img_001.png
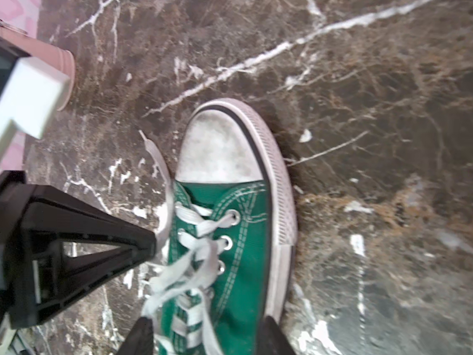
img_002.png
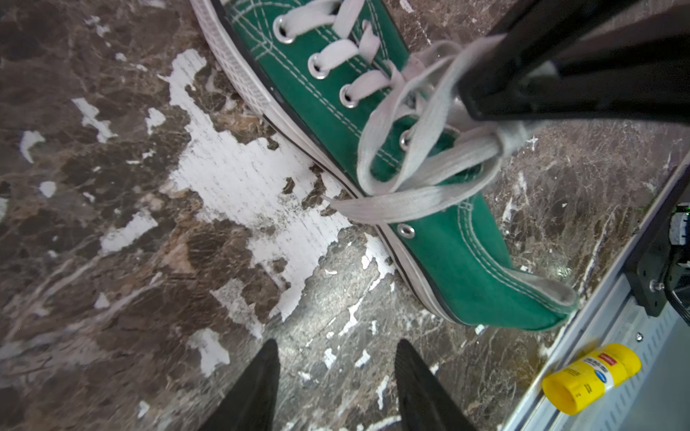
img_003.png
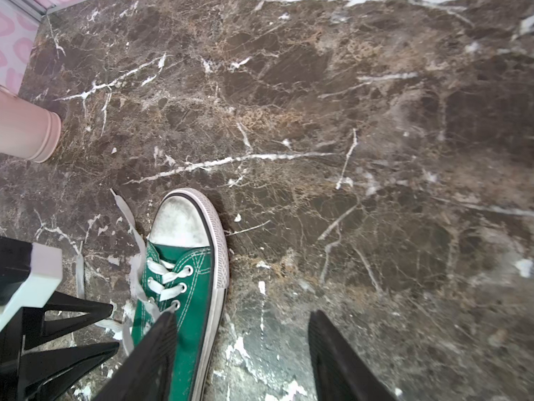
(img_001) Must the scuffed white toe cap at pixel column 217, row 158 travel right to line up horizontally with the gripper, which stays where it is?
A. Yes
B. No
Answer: B
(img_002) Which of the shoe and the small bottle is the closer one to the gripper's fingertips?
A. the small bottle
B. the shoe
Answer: B
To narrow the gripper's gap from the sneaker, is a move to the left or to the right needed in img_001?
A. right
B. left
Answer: A
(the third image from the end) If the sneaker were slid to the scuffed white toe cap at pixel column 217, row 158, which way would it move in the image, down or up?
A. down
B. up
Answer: B
